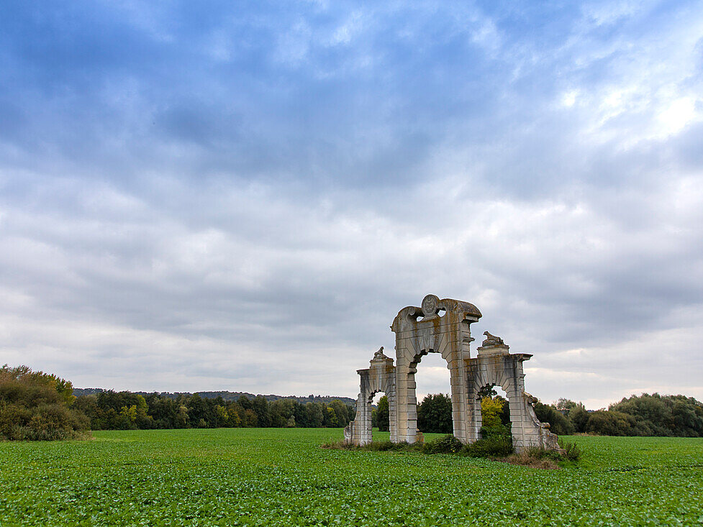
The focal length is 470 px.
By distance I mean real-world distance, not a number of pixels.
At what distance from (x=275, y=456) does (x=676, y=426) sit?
69.5m

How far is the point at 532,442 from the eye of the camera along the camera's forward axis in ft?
73.4

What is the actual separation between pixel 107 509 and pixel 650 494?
610 inches

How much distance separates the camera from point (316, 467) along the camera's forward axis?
19849 mm

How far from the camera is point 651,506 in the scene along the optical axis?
12607 millimetres

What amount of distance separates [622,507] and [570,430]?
57736mm

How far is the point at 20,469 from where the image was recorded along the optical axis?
1845 centimetres

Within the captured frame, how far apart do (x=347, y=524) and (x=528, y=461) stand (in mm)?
13027

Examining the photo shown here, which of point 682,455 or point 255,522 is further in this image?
point 682,455

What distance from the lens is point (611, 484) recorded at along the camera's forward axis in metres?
16.0

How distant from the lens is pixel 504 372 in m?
23.9

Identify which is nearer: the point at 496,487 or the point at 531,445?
the point at 496,487

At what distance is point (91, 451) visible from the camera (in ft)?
88.3

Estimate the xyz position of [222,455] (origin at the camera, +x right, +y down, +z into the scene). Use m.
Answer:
(-6.94, 10.41, 25.43)

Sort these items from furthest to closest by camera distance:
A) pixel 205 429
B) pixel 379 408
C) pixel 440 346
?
pixel 205 429 > pixel 379 408 > pixel 440 346

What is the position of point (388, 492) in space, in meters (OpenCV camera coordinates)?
(1.15, 7.06, 14.50)

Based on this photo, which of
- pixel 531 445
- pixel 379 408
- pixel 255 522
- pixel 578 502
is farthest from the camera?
pixel 379 408

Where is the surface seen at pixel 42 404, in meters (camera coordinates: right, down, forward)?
(-26.26, 12.07, 40.03)

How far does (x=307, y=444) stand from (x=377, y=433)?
85.4ft

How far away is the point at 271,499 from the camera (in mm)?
13366

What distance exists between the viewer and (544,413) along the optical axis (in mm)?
60200

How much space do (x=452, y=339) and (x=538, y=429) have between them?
20.4ft

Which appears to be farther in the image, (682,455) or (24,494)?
(682,455)
